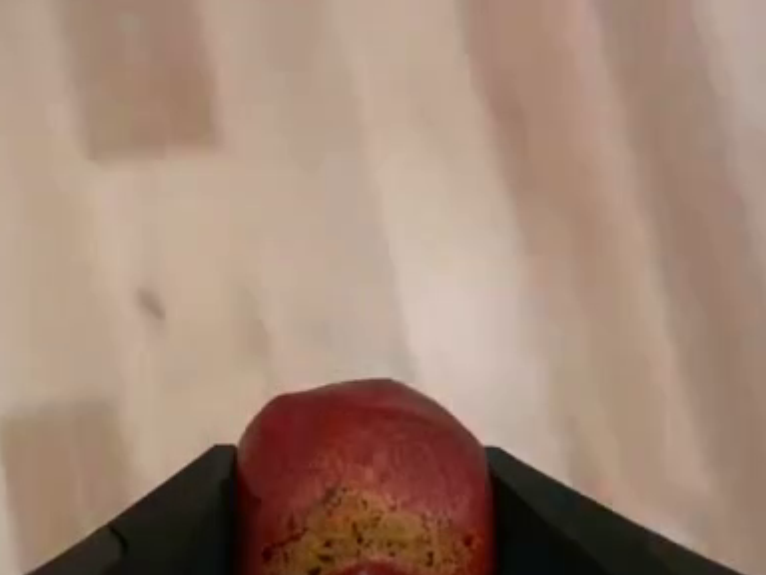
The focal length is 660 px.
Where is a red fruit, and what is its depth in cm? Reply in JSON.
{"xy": [366, 496], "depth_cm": 8.8}
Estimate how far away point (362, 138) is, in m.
0.216
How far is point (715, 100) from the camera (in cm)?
22.2
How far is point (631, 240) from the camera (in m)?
0.217
